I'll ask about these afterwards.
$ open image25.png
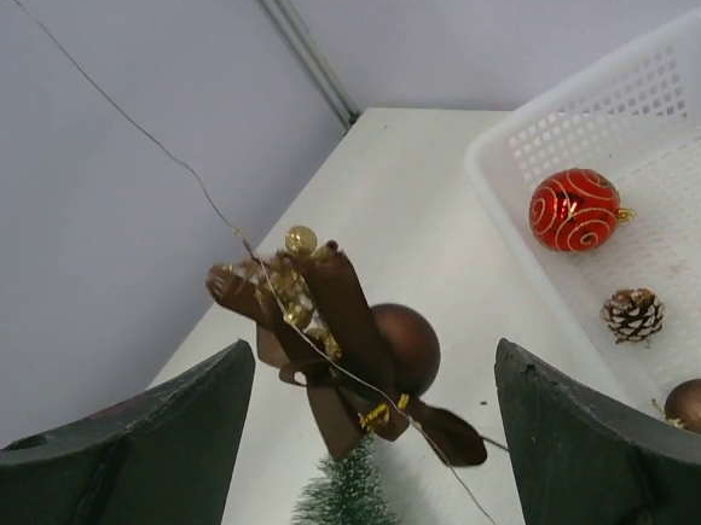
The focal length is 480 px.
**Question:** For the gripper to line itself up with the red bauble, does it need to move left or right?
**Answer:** Right

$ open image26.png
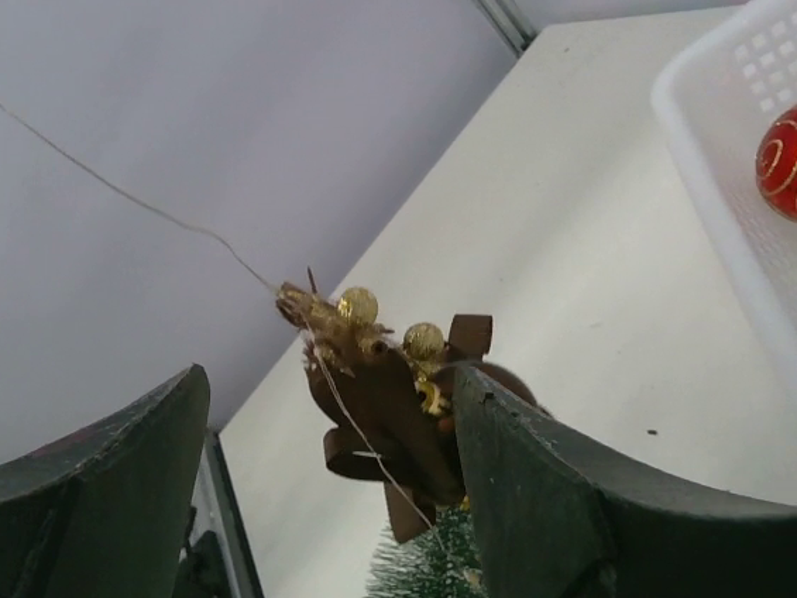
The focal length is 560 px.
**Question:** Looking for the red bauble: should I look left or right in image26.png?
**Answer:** Right

